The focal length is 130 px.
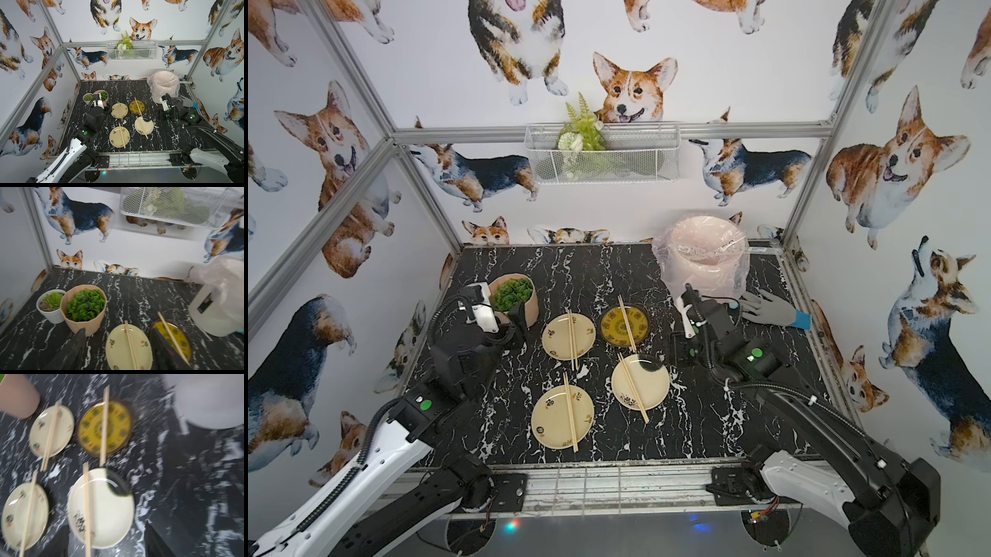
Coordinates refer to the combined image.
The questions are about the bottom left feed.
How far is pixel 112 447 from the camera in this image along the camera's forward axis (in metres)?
0.30

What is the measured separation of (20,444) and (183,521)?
48.2 cm

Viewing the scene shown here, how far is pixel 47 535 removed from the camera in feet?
0.99

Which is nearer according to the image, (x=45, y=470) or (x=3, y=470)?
(x=45, y=470)

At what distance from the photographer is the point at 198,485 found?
0.26 metres

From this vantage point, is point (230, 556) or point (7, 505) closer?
point (230, 556)

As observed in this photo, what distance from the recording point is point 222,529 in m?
0.24

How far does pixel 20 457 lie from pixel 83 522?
0.28 metres

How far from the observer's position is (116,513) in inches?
10.73

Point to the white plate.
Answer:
(107,513)

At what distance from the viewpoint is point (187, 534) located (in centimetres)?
24.8

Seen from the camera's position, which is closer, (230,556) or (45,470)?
(230,556)

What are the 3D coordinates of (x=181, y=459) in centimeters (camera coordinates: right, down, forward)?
(11.8, -1.2, 27.4)

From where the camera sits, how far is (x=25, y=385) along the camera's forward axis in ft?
1.09

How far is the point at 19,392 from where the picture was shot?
0.32 metres

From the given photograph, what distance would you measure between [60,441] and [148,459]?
0.24 metres

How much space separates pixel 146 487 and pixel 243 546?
16.6 cm

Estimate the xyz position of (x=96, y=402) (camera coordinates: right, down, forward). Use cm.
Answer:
(-6.9, -15.6, 32.9)
